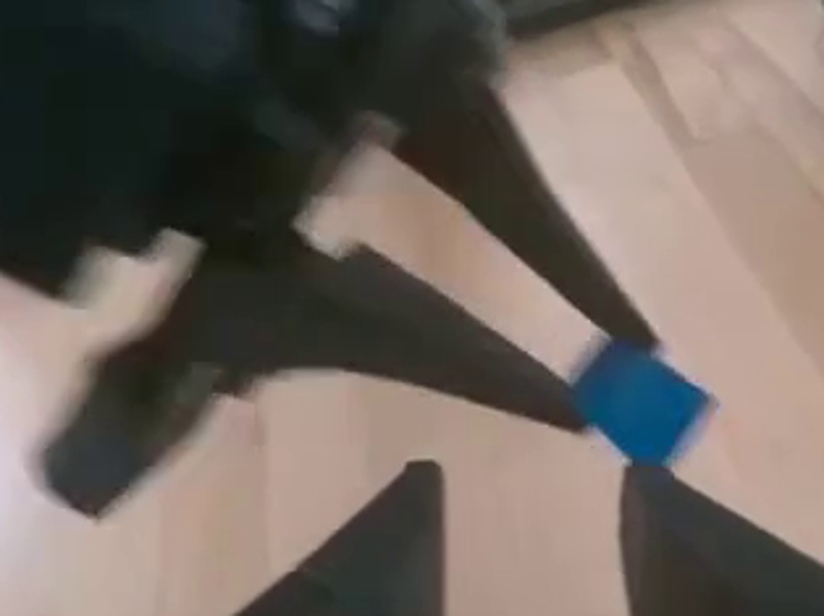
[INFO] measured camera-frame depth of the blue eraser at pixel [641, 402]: 17.7cm
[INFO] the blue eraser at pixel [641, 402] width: 2.7cm
